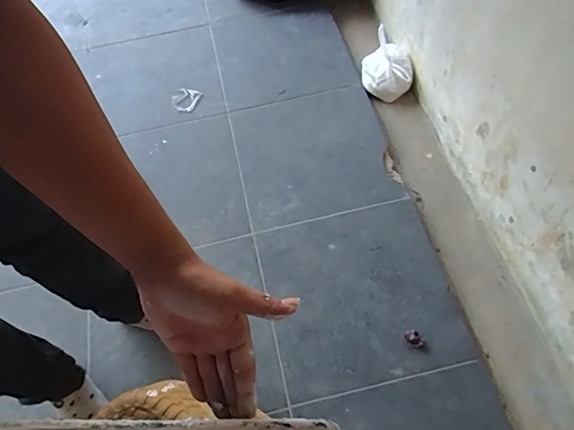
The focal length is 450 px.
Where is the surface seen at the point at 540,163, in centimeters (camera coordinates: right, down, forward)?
(45.3, -9.3, 79.8)

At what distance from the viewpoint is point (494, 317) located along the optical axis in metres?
0.928

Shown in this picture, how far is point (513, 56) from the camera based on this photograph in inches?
31.88

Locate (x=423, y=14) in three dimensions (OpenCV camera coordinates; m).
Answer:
(0.326, -0.480, 1.068)

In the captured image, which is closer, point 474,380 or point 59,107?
point 59,107

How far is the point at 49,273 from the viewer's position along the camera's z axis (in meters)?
0.740

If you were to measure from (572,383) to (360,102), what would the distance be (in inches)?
31.25

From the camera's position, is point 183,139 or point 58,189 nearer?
point 58,189

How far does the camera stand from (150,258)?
36.6 centimetres

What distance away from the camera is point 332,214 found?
106.0 cm

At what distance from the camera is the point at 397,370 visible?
0.880 meters

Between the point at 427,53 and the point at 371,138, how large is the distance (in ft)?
0.824

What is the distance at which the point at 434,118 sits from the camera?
1.149 meters

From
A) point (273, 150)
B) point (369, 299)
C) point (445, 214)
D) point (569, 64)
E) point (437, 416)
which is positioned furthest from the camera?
point (273, 150)

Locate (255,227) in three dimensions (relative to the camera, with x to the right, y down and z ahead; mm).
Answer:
(-75, 30, 1059)

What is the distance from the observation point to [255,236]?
1.043 meters

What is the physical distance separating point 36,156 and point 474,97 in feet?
2.882

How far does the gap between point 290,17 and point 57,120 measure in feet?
3.921

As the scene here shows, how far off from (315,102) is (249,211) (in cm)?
37.4

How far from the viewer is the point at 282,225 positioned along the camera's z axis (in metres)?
1.057

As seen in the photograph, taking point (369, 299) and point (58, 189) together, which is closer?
point (58, 189)

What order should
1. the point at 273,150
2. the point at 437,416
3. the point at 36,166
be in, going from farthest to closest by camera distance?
1. the point at 273,150
2. the point at 437,416
3. the point at 36,166

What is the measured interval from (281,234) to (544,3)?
66.1 cm
